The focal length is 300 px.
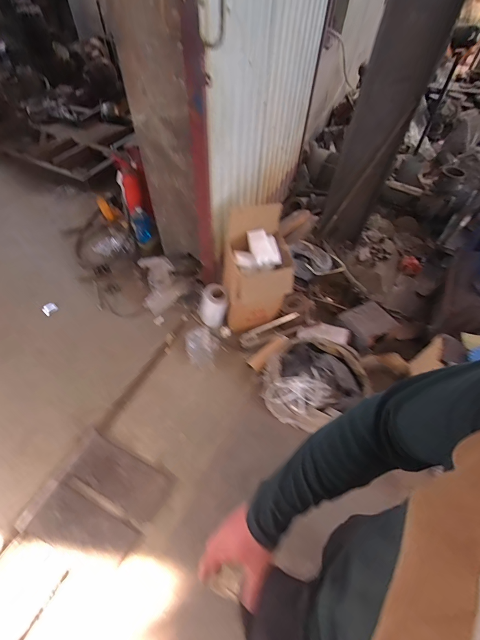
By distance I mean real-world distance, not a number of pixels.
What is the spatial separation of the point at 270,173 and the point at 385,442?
6.302 feet

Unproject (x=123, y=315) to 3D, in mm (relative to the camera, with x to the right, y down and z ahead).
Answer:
(-682, -27, 1780)

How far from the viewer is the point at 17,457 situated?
1315 millimetres

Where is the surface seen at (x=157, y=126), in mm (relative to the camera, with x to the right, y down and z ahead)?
(-370, -865, 1354)

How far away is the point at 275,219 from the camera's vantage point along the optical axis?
1568 millimetres

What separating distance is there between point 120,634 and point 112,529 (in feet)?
1.02

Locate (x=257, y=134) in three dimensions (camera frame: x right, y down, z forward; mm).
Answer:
(95, -1004, 1636)

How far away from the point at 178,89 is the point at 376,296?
1600mm

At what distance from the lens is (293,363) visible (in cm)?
152.1

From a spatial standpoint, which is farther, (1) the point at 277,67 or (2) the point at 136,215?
(2) the point at 136,215

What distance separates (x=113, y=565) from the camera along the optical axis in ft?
3.79

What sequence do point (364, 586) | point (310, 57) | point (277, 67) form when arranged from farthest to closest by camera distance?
point (310, 57)
point (277, 67)
point (364, 586)

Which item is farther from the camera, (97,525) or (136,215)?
(136,215)

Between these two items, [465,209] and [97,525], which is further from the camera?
[465,209]

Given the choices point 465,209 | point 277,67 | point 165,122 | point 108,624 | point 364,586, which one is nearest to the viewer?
point 364,586

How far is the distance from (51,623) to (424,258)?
271.9cm

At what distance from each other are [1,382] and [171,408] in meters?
0.90

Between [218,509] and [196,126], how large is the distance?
158.0 cm

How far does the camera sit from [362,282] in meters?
1.99

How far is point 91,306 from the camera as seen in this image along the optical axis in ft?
6.01

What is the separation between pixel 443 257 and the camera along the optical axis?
2163mm

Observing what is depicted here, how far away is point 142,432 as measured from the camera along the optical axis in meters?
1.42

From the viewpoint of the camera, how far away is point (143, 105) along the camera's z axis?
4.288 ft
